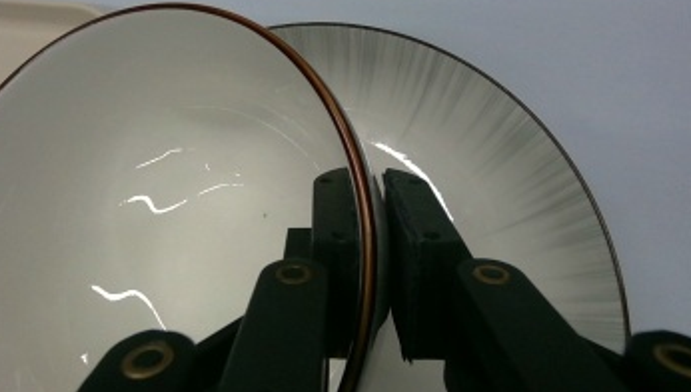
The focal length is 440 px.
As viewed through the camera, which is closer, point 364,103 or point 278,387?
point 278,387

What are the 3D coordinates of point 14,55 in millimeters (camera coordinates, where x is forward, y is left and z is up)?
(191, 153, 65)

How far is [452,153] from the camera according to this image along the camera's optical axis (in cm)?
15.0

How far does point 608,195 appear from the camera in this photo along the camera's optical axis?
14.8 centimetres

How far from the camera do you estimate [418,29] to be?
0.172m

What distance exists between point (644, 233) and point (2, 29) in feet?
0.919

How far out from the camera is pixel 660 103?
15.4 centimetres

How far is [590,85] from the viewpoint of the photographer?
0.520 ft

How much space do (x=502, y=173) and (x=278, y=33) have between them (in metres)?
0.091

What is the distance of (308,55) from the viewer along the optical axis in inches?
6.08

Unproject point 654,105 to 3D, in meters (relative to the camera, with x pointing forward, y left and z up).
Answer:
(0.154, -0.108, 0.032)

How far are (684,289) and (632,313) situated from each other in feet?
0.058

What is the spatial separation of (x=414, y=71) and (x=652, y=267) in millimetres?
99

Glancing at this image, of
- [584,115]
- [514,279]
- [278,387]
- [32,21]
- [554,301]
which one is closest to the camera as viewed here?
[278,387]

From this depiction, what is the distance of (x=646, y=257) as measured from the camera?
14.2 centimetres

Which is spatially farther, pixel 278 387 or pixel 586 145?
pixel 586 145

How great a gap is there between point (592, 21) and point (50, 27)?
0.232 meters

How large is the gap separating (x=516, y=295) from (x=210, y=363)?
4.5cm

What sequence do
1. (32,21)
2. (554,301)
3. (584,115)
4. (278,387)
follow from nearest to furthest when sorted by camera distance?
(278,387)
(554,301)
(584,115)
(32,21)

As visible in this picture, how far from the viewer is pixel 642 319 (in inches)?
5.44

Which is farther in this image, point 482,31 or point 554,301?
point 482,31

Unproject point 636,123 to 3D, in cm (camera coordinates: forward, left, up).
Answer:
(15.3, -10.1, 2.6)

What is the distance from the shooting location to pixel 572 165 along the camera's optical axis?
0.132m
